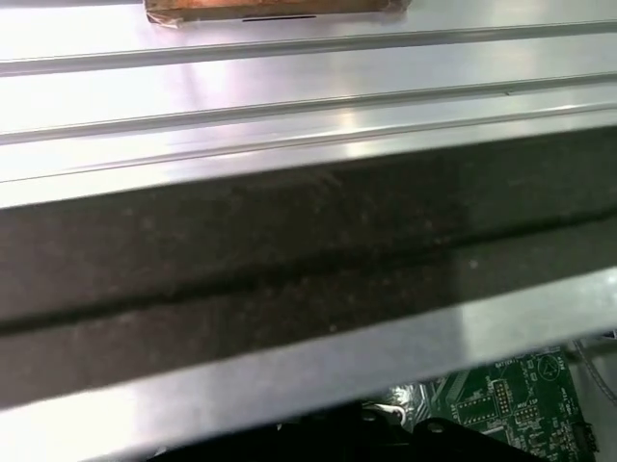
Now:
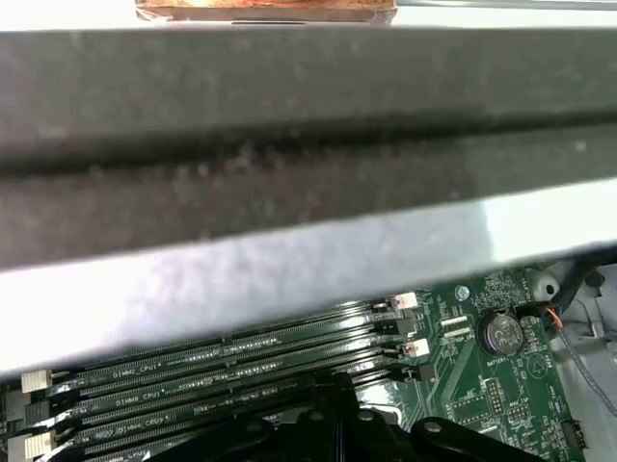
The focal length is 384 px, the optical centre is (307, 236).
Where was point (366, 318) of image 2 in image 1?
hidden
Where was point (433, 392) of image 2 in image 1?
[438, 392]
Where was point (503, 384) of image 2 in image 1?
[512, 385]
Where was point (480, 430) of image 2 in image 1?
[485, 431]
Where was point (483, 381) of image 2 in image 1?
[491, 382]
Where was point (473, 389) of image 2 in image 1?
[480, 390]
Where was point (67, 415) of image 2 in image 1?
hidden
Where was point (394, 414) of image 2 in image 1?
[398, 414]
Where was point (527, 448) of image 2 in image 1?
[534, 448]
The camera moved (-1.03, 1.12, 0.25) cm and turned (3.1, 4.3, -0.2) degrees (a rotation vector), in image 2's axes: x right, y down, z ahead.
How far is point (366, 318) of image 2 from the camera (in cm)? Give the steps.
Same point in image 1: hidden, so can't triangulate
Depth ≈ 17.5 cm
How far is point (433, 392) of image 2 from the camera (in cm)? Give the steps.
Same point in image 1: (438, 392)
Lens distortion: small
Without the rotation = (438, 392) rotated by (-3.1, -4.3, 0.2) degrees = (409, 413)
Shift in x = 409 - 433 = -24 px
Pixels from centre = 409 - 307 = 102 px
Depth = (focal length * move right - pixels from centre * move ahead) / shift = (384 * (-1.03) - 102 * 0.25) / (-24) = (-395.52 - 25.5) / (-24) = -421.02 / (-24) = 17.5 cm
